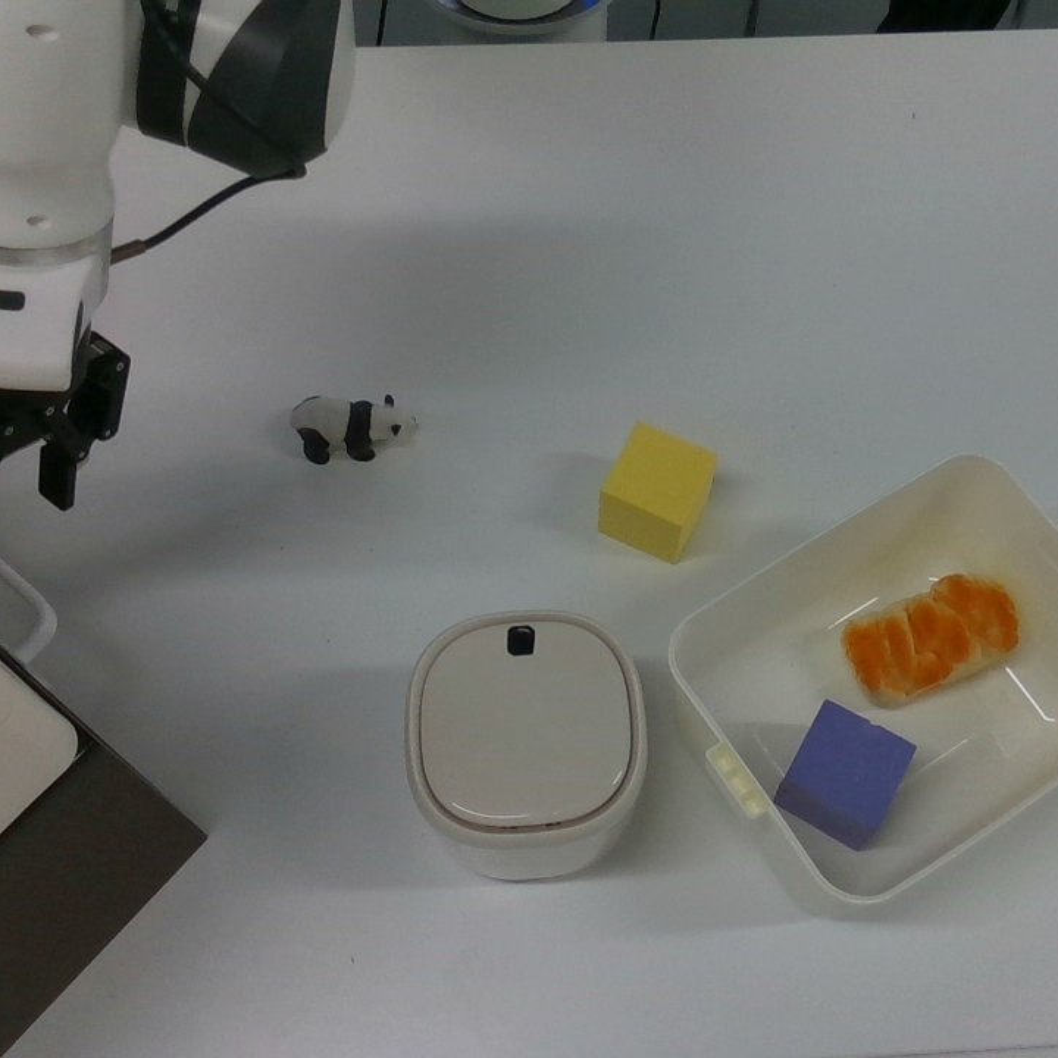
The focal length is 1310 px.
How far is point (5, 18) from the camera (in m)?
0.493
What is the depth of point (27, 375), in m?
0.558
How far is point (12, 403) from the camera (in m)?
0.630
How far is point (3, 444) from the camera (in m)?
0.661
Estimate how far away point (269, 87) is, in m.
0.592
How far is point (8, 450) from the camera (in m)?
0.669
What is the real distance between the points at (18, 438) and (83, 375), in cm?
4.9
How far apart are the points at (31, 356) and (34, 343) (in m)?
0.006
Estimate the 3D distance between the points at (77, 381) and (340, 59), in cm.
20.6
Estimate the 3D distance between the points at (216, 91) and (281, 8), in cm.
4.8
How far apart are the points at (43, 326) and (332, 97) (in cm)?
17.0
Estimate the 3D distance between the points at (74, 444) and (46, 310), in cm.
17.4
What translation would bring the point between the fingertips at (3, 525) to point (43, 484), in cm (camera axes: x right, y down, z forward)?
1.3, -2.4, 2.2
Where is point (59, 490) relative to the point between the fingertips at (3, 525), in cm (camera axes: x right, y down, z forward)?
2.4, -2.0, 1.7
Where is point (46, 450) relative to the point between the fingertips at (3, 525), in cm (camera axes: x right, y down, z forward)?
2.2, -4.2, 0.4
